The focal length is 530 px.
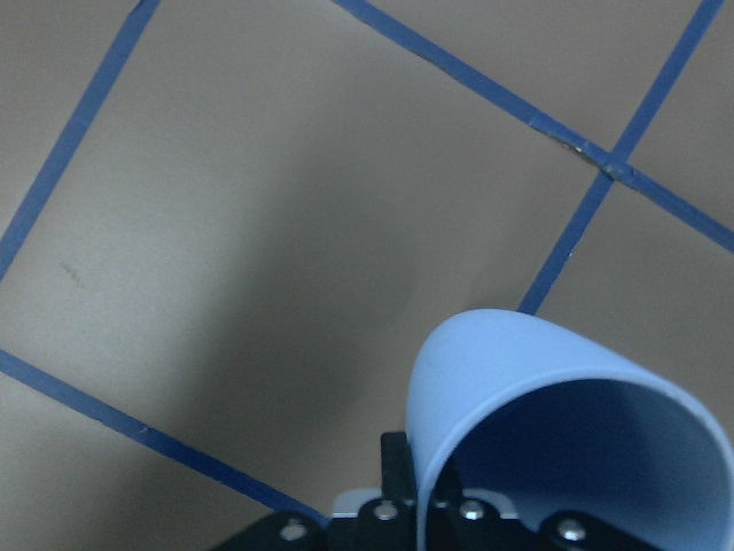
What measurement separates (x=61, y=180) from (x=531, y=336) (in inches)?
9.02

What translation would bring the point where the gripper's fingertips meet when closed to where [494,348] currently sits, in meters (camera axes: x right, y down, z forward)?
(0.026, -0.036, 0.003)

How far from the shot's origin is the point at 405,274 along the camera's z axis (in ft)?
0.898

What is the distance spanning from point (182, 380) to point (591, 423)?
0.624 feet

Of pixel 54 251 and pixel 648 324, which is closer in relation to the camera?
pixel 54 251

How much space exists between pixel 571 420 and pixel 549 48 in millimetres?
187

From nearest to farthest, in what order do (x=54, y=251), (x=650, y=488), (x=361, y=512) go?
1. (x=361, y=512)
2. (x=650, y=488)
3. (x=54, y=251)

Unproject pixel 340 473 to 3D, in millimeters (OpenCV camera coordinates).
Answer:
(-16, 102, 277)

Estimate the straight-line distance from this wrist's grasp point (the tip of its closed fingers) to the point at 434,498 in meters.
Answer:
0.038

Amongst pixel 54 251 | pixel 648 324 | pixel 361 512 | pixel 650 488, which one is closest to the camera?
pixel 361 512

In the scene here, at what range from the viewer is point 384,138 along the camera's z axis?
0.269 metres

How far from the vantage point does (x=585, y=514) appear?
0.108 m

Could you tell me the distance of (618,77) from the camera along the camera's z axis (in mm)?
276

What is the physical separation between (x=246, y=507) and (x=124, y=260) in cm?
14.0

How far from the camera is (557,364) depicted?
0.437ft

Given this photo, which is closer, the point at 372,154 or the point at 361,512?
the point at 361,512

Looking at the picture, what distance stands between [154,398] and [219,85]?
6.26 inches

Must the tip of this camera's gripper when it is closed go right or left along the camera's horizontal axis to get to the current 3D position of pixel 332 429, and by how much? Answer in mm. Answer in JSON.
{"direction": "left", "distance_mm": 32}

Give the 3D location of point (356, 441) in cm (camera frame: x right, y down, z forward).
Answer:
(-0.7, 8.5, 27.7)

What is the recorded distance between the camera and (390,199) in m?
0.271

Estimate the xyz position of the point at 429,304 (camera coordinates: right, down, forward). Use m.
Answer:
(0.031, 0.014, 0.276)

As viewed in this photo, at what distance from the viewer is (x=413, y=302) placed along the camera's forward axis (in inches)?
10.82

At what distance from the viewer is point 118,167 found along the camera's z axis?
0.259 metres

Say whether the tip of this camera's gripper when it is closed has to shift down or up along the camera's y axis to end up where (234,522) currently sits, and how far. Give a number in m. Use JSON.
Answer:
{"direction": "down", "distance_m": 0.069}

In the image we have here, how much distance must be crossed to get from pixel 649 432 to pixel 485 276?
0.428ft

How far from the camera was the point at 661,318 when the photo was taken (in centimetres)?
28.6
